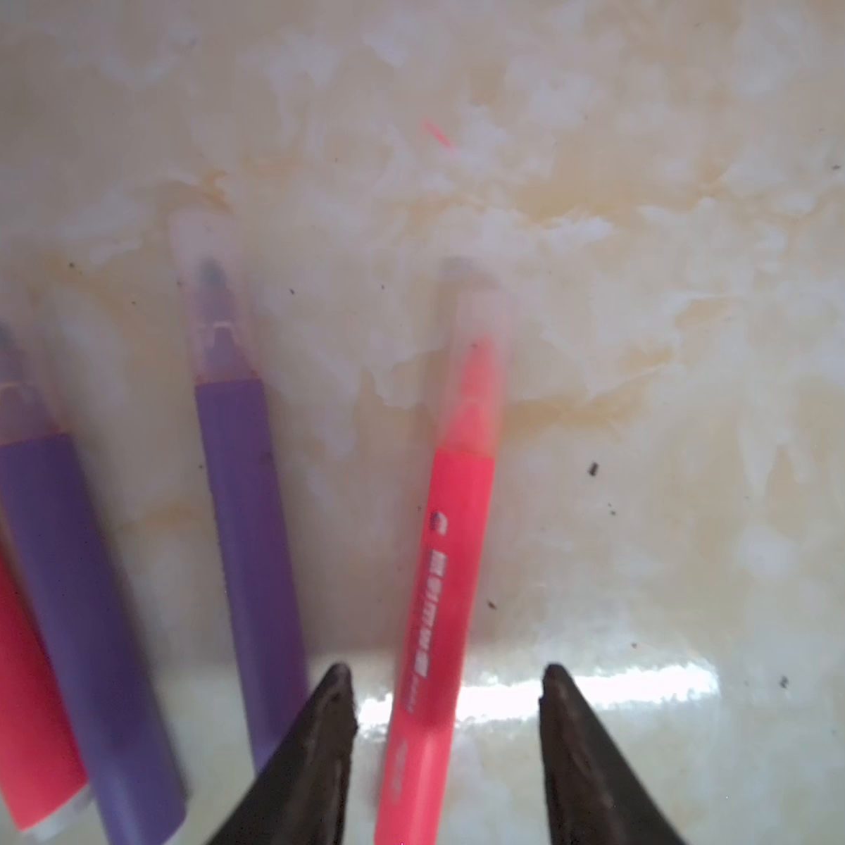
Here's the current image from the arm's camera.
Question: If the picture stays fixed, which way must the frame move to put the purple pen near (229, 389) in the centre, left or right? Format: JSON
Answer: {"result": "left"}

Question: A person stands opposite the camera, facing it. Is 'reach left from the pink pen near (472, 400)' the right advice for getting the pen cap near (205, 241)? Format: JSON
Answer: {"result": "no"}

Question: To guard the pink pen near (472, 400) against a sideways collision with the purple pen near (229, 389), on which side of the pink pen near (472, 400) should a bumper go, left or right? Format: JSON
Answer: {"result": "left"}

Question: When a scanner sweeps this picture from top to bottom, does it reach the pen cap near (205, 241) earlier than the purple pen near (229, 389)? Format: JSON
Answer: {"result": "yes"}

